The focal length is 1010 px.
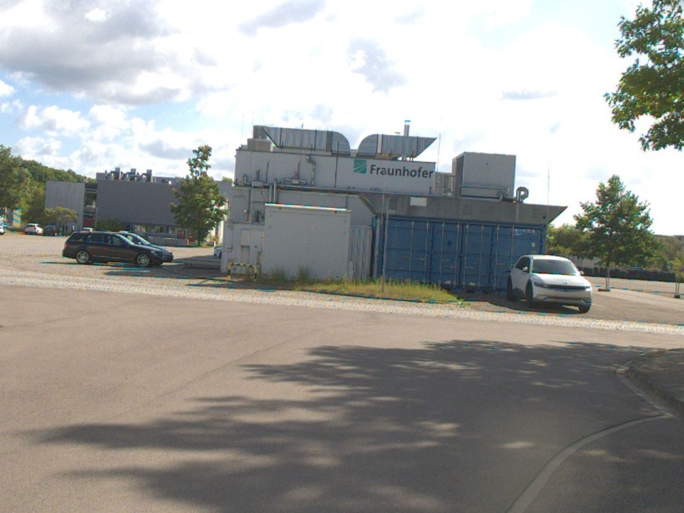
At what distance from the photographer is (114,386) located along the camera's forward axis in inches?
364

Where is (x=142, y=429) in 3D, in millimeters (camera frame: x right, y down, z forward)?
(-1497, 1243, 7504)

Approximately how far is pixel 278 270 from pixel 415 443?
2734cm

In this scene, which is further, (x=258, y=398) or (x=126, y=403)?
(x=258, y=398)

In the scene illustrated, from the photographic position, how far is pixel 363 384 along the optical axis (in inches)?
417

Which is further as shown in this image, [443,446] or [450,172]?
[450,172]

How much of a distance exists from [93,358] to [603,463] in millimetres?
5760

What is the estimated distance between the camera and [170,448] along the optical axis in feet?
23.0

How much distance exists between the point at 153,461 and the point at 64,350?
538cm

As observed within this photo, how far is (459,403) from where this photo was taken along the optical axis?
32.5 feet

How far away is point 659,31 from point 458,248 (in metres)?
18.7

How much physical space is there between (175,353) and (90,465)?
18.2 ft

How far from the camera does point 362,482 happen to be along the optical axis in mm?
6558

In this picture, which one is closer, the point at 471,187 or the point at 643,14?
the point at 643,14

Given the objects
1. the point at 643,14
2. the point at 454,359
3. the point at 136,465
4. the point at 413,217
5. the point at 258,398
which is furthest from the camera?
the point at 413,217

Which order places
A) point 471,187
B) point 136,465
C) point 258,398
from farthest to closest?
point 471,187 > point 258,398 > point 136,465

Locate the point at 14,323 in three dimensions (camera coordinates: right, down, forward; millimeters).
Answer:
(-4680, 912, 14125)

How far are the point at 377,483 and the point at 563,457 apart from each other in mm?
2018

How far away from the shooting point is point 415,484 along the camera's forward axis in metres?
6.63

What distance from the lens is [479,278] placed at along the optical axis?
37.3 metres

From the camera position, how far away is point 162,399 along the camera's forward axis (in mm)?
8730

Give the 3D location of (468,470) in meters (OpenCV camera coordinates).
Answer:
(0.87, 1.42, 7.11)

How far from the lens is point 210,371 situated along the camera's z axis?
428 inches
